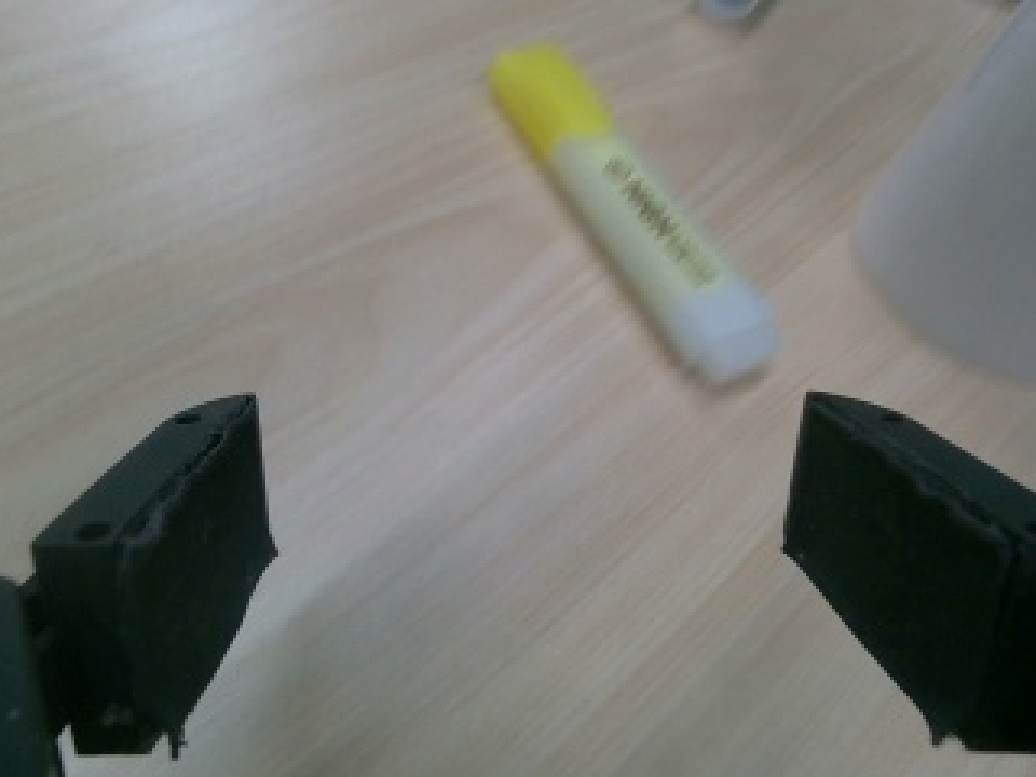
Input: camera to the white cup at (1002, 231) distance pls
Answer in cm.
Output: Approximately 17.1 centimeters.
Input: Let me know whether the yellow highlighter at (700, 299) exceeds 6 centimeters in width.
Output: No.
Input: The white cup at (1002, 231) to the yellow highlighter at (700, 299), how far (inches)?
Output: Approximately 2.9 inches.
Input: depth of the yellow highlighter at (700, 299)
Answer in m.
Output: Approximately 0.174 meters.
